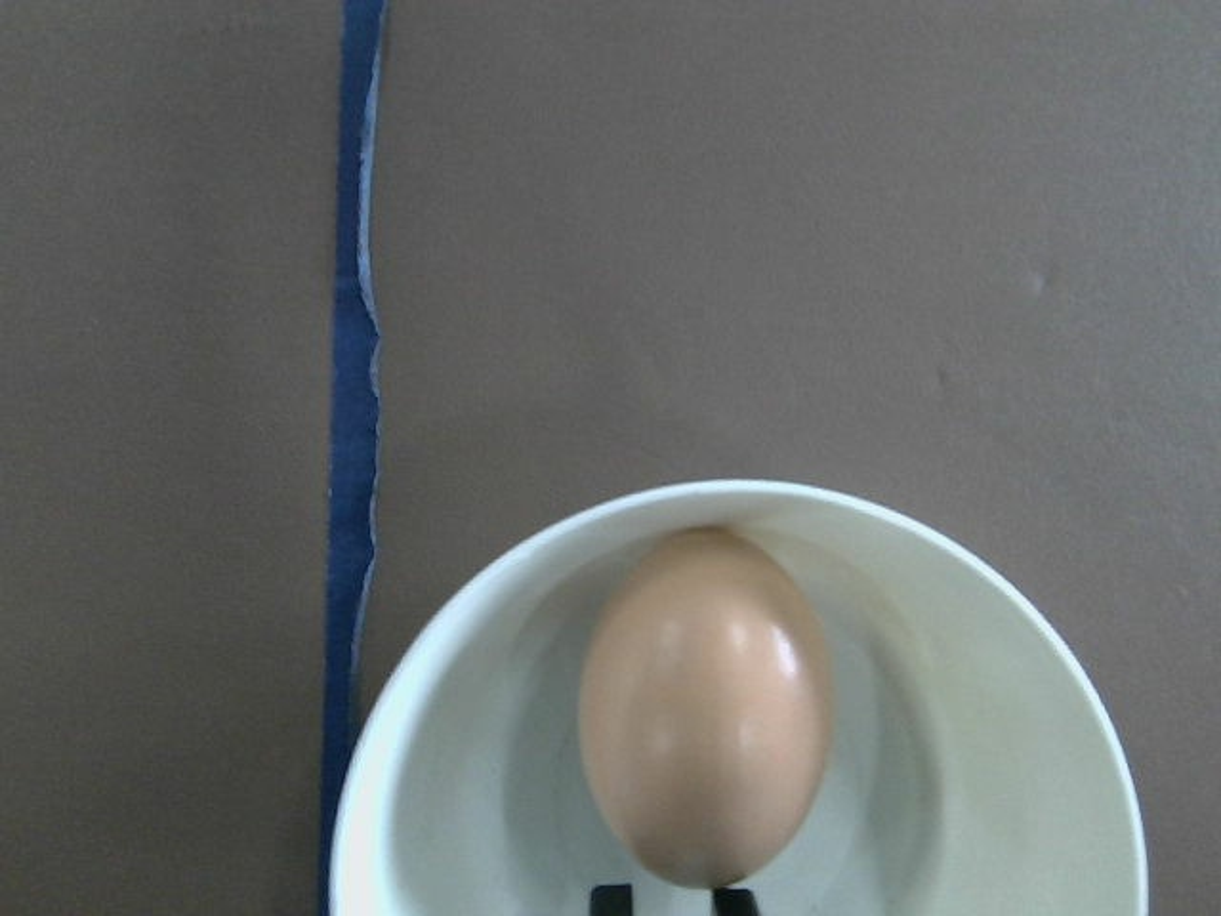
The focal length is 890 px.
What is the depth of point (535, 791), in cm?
17.8
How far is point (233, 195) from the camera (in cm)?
18.8
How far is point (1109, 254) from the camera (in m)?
0.19
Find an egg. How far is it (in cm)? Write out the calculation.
Location: (706, 678)
Edge pixels: (579, 708), (830, 708)
Apparent span = 830 - 579 = 251 px
Real span ~ 4.4 cm
Depth = focal length * real span / apparent span = 890 * 4.4 / 251 = 15.6 cm
